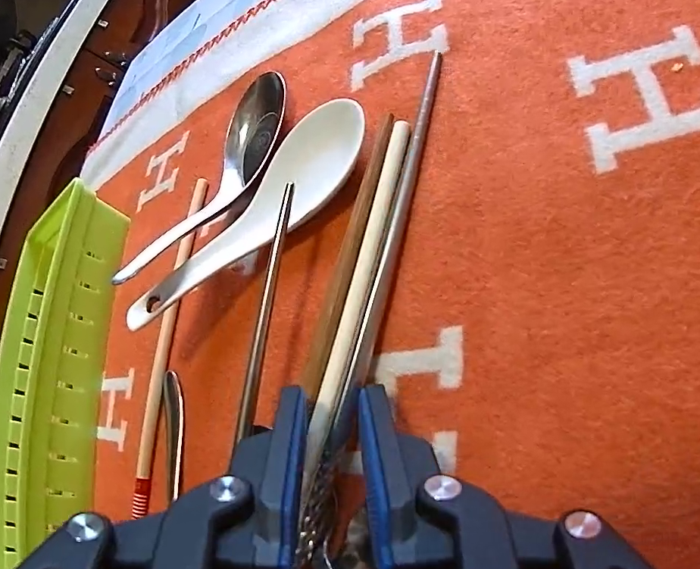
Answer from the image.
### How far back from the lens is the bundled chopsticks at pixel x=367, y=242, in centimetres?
14.1 cm

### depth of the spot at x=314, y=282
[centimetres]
15.8 cm

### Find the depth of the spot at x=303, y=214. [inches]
6.4 in

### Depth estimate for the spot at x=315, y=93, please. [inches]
7.6 in

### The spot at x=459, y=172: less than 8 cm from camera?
No

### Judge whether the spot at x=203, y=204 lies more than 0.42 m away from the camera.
No

